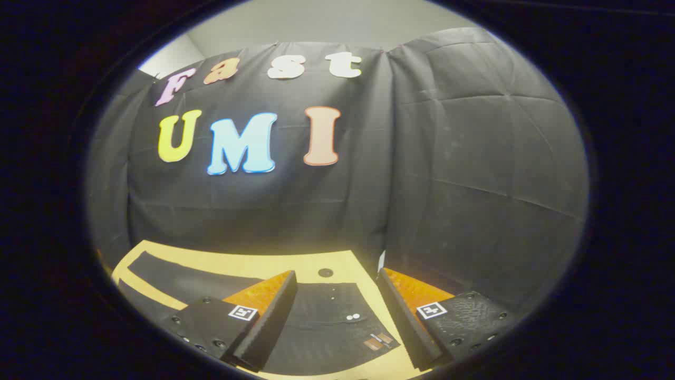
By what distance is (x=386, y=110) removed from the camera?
27.29 inches

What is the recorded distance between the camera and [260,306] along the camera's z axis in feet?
0.23

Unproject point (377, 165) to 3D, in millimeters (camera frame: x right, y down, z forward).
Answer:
(189, -157, 792)

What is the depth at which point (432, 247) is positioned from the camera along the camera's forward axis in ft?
1.84

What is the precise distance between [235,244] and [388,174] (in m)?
0.83

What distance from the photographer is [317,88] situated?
64.4 centimetres

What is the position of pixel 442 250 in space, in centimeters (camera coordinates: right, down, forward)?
(38.8, 23.9, 51.7)

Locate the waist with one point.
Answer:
(327, 321)

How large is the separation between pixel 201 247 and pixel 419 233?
1.01m

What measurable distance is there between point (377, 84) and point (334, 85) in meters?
0.21

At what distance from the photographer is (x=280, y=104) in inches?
24.82

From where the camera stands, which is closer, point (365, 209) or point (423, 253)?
point (423, 253)

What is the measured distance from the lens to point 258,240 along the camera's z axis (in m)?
0.70

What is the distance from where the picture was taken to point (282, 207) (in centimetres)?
74.6

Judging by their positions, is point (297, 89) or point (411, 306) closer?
point (411, 306)

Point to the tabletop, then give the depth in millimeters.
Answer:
(263,261), 591 millimeters

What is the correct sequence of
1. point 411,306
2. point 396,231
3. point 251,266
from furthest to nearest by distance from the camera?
point 396,231 > point 251,266 > point 411,306

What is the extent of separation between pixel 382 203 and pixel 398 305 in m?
0.81

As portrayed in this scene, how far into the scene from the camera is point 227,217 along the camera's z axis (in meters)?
0.65
